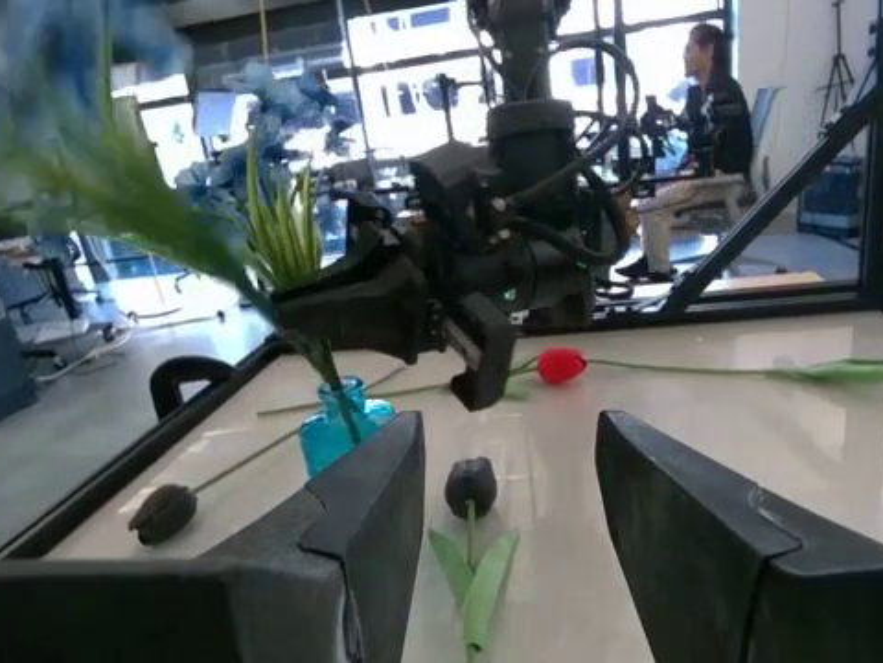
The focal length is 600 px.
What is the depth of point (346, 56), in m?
4.165
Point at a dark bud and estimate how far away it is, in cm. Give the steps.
Location: (471, 487)
Edge pixels: (466, 458), (474, 517)
Span in the image = √((474 − 466)² + (517 − 458)²) = 60 px
Physical span ≈ 4.0 cm
Distance from the camera = focal length × physical span ÷ span in the image = 600 × 4.0 ÷ 60 = 40.0 cm
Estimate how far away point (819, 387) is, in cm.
51.5
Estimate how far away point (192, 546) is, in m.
0.421
